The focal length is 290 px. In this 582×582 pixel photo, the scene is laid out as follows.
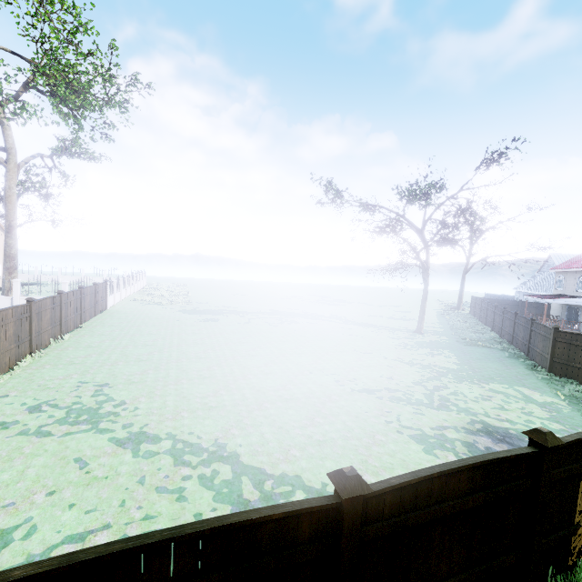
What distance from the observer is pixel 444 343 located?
20844 mm

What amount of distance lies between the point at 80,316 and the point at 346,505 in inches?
833

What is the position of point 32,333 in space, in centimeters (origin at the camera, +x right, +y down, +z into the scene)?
(-1104, 180, 1241)

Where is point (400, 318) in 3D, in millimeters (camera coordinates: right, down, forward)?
(12132, 3071, 32219)

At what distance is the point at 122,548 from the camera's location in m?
2.13

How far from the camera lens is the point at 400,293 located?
259 ft

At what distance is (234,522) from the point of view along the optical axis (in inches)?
95.0

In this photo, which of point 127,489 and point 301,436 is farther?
point 301,436

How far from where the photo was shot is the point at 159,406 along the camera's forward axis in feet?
29.5

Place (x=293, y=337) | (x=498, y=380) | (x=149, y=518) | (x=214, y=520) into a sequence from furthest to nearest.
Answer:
(x=293, y=337), (x=498, y=380), (x=149, y=518), (x=214, y=520)

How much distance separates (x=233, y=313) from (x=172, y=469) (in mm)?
21228

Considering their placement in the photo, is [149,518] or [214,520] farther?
[149,518]

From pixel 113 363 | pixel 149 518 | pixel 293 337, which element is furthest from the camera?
pixel 293 337

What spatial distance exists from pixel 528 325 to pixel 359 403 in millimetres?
14679

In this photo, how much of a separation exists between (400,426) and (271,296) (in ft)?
133

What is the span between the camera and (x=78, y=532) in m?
4.76

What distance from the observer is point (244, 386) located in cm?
1089

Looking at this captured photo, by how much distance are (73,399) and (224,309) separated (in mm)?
20075

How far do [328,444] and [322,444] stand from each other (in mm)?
171

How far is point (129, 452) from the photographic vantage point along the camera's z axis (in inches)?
268

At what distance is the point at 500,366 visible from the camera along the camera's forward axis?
1583 centimetres

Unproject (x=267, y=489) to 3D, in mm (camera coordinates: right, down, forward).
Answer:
(-473, 4057, 5941)

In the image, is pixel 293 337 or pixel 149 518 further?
pixel 293 337
